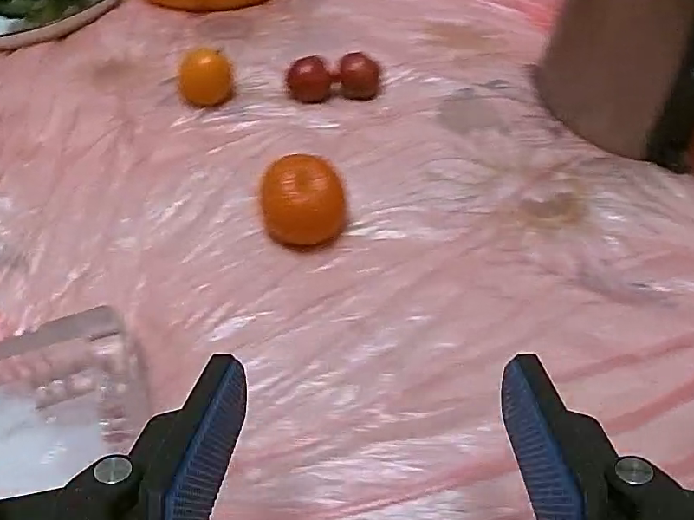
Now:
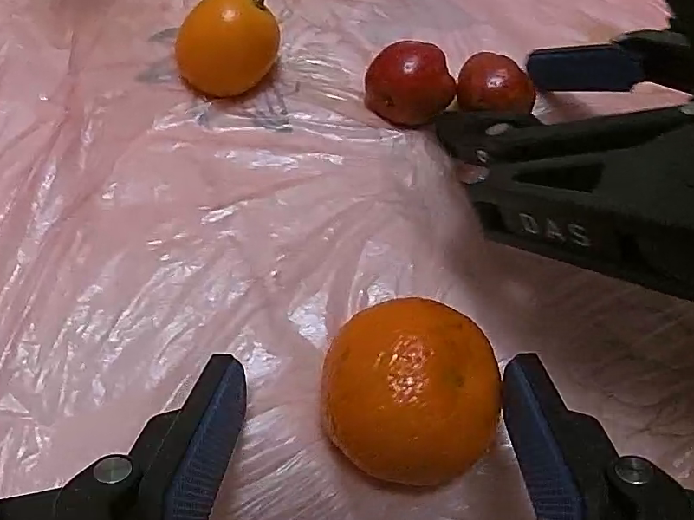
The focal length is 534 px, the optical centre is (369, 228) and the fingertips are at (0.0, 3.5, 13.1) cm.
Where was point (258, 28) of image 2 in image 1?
[221, 64]
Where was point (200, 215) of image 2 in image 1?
[206, 152]
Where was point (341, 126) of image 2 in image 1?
[275, 108]
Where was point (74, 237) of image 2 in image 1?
[142, 172]
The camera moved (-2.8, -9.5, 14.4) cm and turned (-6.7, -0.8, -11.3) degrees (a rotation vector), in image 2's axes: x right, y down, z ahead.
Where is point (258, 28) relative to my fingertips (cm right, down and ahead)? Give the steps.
Match in image 1: (221, 64)
Lens distortion: too large to triangulate
Estimated depth ~ 18.2 cm
Right of the camera ~ -4.0 cm
Down from the camera ~ -7.3 cm
From the fingertips = (right, down, depth) - fingertips = (-4.0, -7.3, 18.2) - (0.0, 3.5, 13.1) = (-4.0, -10.8, 5.1) cm
Between the fingers? no
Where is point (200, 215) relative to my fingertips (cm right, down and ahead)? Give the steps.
Match in image 1: (206, 152)
Lens distortion: small
Corrected for the turn = (206, 152) rotated by (6.7, 0.8, 11.3) degrees = (234, 57)
Shift in y = 57 - 215 = -158 px
Pixels from centre = 57 - 228 = -171 px
Depth = (focal length * move down - pixels from centre * move ahead) / shift = (534 * (-9.5) - (-171) * 14.4) / (-158) = (-5073 - (-2462.4)) / (-158) = -2610.6 / (-158) = 16.5 cm
Right of the camera ~ -5.4 cm
Down from the camera ~ -0.4 cm
From the fingertips = (right, down, depth) - fingertips = (-5.4, -0.4, 16.5) - (0.0, 3.5, 13.1) = (-5.4, -3.9, 3.4) cm
Between the fingers? no
